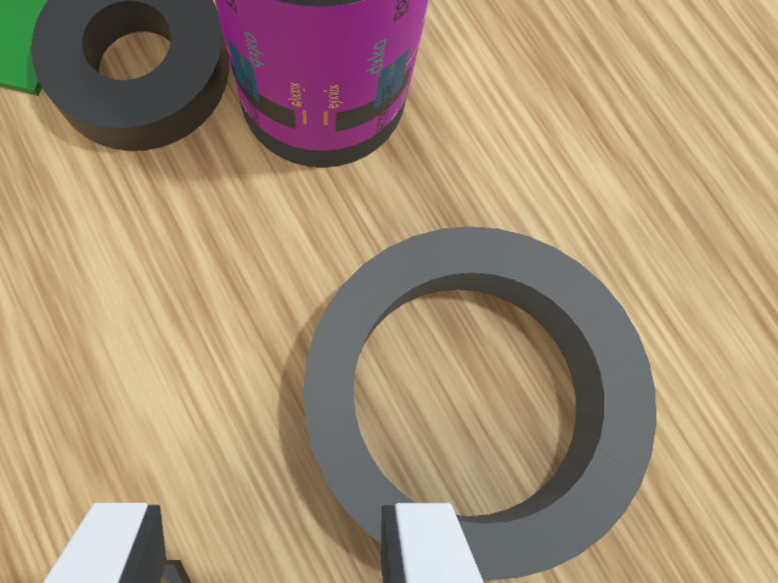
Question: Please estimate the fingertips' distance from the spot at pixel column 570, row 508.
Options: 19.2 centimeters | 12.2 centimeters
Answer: 12.2 centimeters

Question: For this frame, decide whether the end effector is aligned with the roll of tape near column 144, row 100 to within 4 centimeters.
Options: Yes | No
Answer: No

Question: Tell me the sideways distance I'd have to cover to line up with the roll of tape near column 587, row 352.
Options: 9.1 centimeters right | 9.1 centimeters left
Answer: 9.1 centimeters right

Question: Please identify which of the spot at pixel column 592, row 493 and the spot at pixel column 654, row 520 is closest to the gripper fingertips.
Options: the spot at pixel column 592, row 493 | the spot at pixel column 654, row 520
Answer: the spot at pixel column 592, row 493

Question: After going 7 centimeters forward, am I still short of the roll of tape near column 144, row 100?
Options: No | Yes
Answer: Yes

